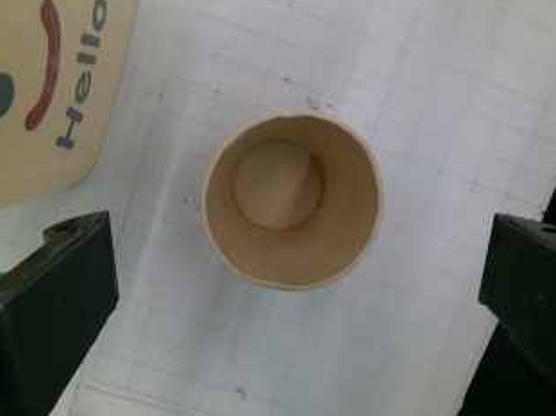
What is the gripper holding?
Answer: Nothing.
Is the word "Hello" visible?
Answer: Yes, it is.
What's the depth of the cup at (x=292, y=202) in this frame, in cm? Just the number.
Answer: 23
What depth does the camera see the spot at pixel (x=413, y=404) at, in cm? Just the number.
Answer: 26
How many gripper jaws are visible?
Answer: There are two gripper jaws visible.
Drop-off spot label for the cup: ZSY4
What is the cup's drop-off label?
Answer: ZSY4
